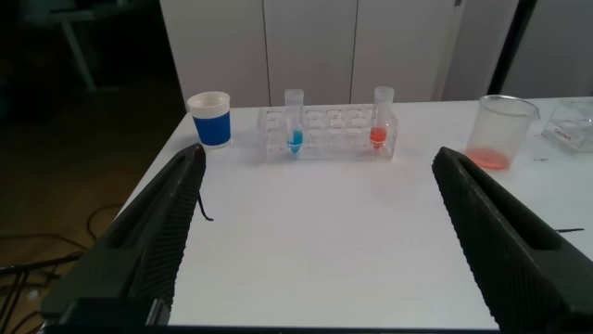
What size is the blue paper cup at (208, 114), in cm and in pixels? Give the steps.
Physical span ~ 10.5 cm
Endpoints: (208, 92), (209, 146)
Span in the image = sqrt((209 - 208)**2 + (146 - 92)**2) = 54 px
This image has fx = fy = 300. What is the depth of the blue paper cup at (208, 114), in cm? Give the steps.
Distance = focal length * physical span / span in the image = 300 * 10.5 / 54 = 58.3 cm
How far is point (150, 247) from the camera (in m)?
0.07
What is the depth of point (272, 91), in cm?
144.8
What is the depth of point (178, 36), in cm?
120.6
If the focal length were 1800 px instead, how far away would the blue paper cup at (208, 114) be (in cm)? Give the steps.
Distance = focal length * physical span / span in the image = 1800 * 10.5 / 54 = 350.0 cm
